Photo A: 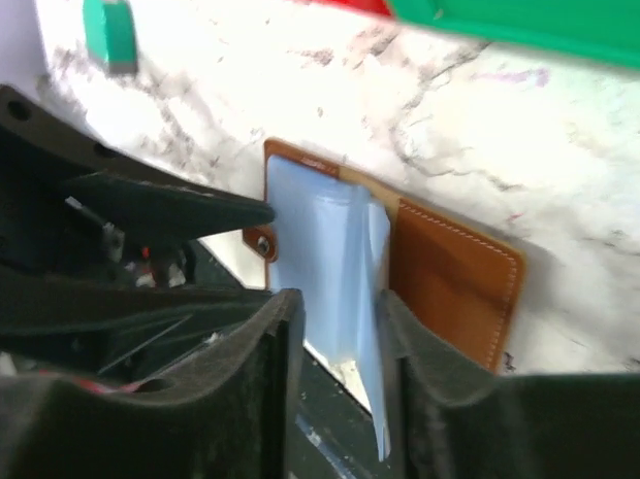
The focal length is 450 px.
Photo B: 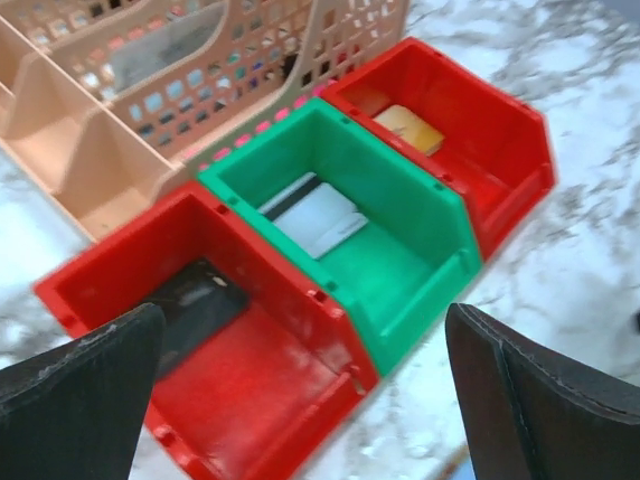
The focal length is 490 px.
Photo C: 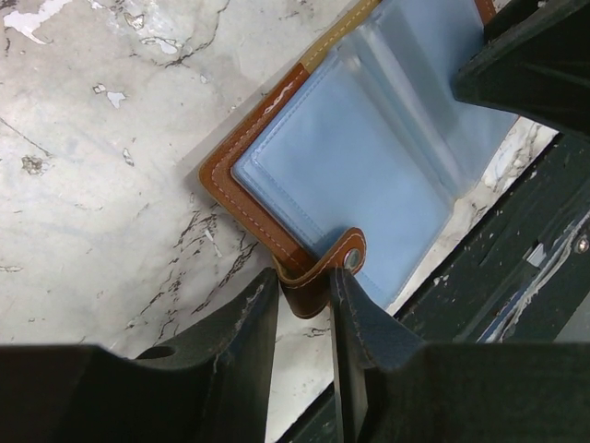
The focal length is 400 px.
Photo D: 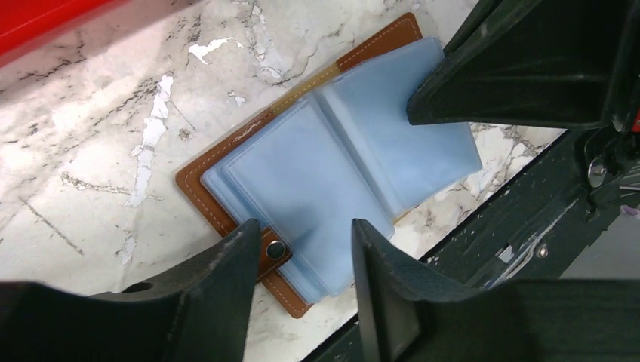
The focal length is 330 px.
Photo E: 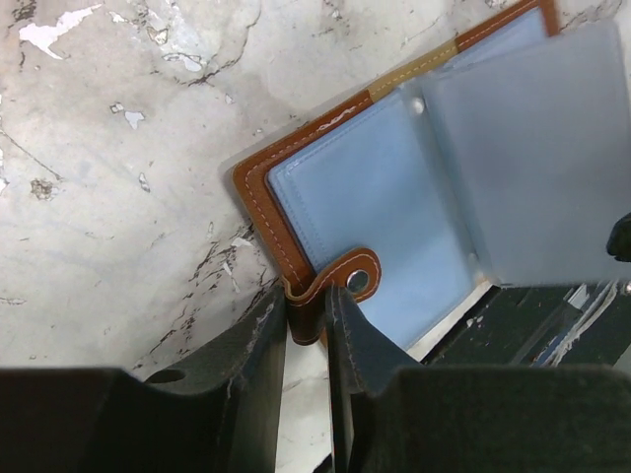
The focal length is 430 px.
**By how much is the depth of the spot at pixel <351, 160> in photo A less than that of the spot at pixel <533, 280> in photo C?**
4.1 centimeters.

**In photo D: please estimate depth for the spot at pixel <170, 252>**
Approximately 15.4 centimeters.

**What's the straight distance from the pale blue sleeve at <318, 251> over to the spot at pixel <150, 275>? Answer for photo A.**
Approximately 27.4 centimeters.

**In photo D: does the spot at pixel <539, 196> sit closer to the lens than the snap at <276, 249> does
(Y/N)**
N.

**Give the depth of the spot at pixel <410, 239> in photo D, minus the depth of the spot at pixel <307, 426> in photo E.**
5.2 centimeters.

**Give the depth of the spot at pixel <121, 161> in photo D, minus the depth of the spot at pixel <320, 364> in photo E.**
-2.8 centimeters.

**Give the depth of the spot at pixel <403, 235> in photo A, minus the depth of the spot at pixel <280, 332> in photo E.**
5.9 centimeters.

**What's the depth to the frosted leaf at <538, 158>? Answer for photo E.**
Approximately 14.6 centimeters.

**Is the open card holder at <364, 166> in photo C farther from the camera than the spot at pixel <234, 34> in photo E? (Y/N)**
Y.

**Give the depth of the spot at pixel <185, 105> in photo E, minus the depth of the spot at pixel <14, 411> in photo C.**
9.6 centimeters.

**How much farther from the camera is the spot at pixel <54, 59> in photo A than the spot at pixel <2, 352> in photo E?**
38.8 centimeters.

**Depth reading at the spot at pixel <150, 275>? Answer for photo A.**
Approximately 43.4 centimeters.

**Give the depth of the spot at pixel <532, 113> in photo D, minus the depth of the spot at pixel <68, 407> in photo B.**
5.0 centimeters.

